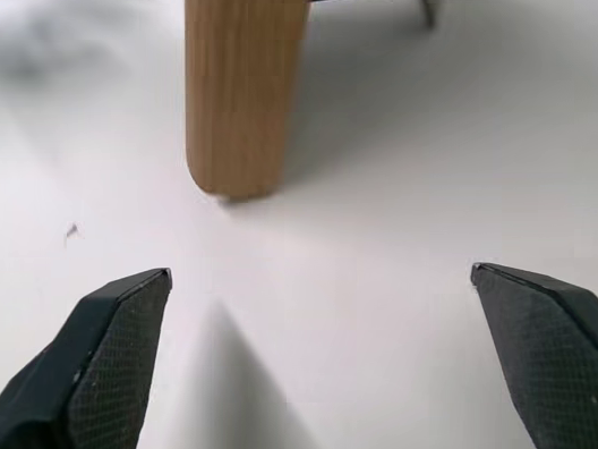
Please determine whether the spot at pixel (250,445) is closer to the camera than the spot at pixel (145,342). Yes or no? no
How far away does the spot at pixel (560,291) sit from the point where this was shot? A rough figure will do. approx. 8cm
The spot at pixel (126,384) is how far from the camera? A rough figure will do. approx. 7cm
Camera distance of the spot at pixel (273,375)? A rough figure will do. approx. 12cm
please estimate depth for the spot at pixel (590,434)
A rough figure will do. approx. 7cm
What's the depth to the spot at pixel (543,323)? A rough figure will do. approx. 8cm
